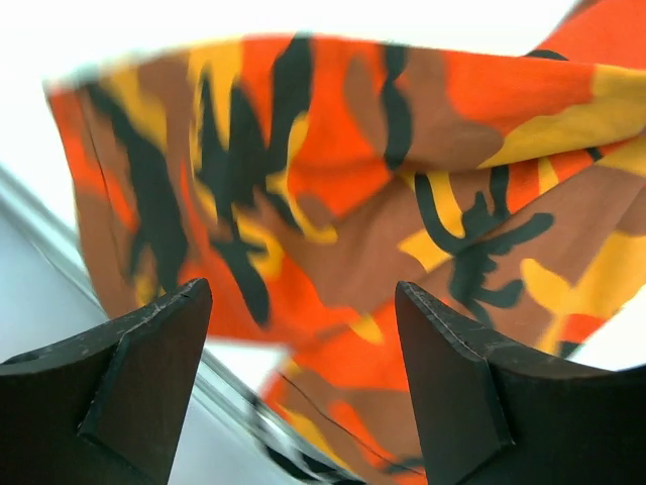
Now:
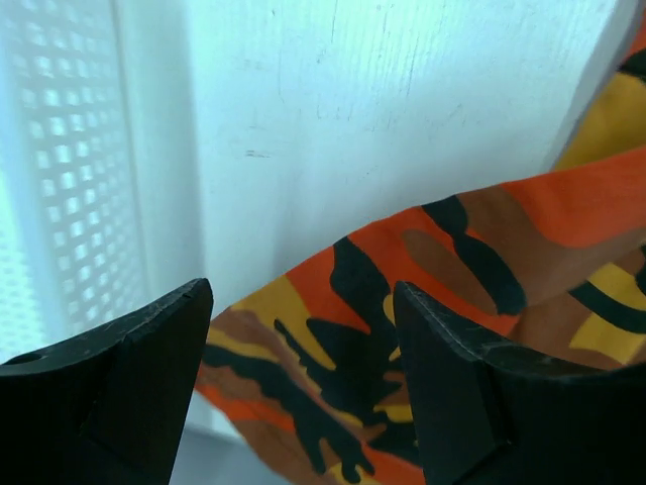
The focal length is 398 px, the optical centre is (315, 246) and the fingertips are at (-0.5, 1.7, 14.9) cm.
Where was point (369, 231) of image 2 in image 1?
[329, 42]
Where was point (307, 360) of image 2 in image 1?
[209, 125]
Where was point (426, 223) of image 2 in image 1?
[373, 59]
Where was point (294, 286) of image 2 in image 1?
[244, 47]
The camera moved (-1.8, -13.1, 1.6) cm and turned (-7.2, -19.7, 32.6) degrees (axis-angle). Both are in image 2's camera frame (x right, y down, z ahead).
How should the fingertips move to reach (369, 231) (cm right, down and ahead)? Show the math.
Match in image 1: (329, 42)
Lens distortion: small
Without the rotation = (329, 42) rotated by (7.2, 19.7, -32.6) degrees = (329, -41)
Parallax in y = -41 - 231 = -272 px
Pixels from centre = -41 - 246 = -287 px
Depth = (focal length × move down - pixels from centre × move ahead) / parallax = (398 × (-13.1) - (-287) × 1.6) / (-272) = (-5213.8 - (-459.2)) / (-272) = -4754.6 / (-272) = 17.5 cm
Right of the camera = (x - centre x) × depth / focal length = (369 - 315) × 17.5 / 398 = 2.4 cm
Down from the camera = (y - centre y) × depth / focal length = (231 - 246) × 17.5 / 398 = -0.7 cm
From the fingertips = (right, down, depth) - fingertips = (2.4, -0.7, 17.5) - (-0.5, 1.7, 14.9) = (2.9, -2.4, 2.6) cm
Would closing now pinch that exact spot? no
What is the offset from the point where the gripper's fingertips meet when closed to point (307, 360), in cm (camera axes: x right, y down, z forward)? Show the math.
Match in image 1: (209, 125)
Lens distortion: small
Without the rotation = (209, 125) rotated by (7.2, 19.7, -32.6) degrees = (279, 118)
Parallax in y = 118 - 360 = -242 px
Pixels from centre = 118 - 246 = -128 px
Depth = (focal length × move down - pixels from centre × move ahead) / parallax = (398 × (-13.1) - (-128) × 1.6) / (-242) = (-5213.8 - (-204.8)) / (-242) = -5009 / (-242) = 20.7 cm
Right of the camera = (x - centre x) × depth / focal length = (307 - 315) × 20.7 / 398 = -0.4 cm
Down from the camera = (y - centre y) × depth / focal length = (360 - 246) × 20.7 / 398 = 5.9 cm
From the fingertips = (right, down, depth) - fingertips = (-0.4, 5.9, 20.7) - (-0.5, 1.7, 14.9) = (0.1, 4.2, 5.8) cm
Would closing now pinch that exact spot? no
